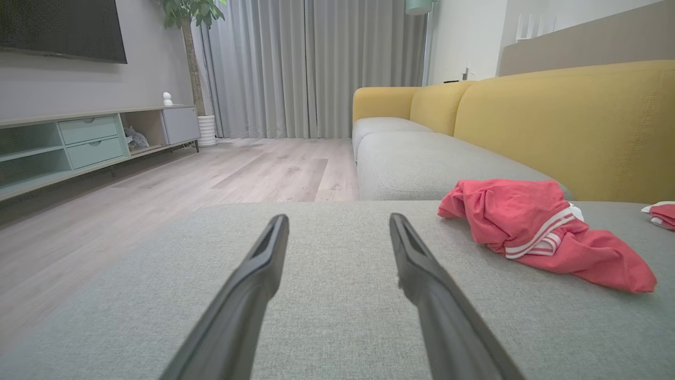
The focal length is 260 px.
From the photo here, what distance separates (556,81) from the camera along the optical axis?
859mm

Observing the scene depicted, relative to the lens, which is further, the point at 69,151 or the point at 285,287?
the point at 69,151

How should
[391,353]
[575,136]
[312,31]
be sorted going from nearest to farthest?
[391,353], [575,136], [312,31]

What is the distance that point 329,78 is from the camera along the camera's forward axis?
351.8 centimetres

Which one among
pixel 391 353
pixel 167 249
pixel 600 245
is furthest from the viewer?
pixel 167 249

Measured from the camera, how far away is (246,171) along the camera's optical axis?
2.11 meters

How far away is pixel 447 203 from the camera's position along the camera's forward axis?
0.39m

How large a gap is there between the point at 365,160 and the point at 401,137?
13.16 inches

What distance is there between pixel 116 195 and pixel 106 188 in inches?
9.21

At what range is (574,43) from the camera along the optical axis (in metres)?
1.10

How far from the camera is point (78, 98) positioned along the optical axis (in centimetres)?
184.4

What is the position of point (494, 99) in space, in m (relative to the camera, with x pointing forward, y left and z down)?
(1.209, -0.747, -0.489)

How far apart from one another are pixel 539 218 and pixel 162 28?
369.3 centimetres

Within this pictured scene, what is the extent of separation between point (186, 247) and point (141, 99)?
2.88 m

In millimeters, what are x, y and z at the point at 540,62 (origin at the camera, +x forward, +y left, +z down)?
(1315, -1071, -738)

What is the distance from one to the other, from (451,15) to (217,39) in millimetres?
2908

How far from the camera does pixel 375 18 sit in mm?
3254

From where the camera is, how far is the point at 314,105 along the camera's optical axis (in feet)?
11.95

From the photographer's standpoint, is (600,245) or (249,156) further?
(249,156)

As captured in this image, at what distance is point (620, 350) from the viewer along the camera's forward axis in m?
0.21

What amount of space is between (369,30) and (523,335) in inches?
152.57

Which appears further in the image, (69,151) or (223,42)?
(223,42)

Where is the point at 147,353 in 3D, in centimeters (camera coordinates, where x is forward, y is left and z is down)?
(21.5, 16.4, 13.1)
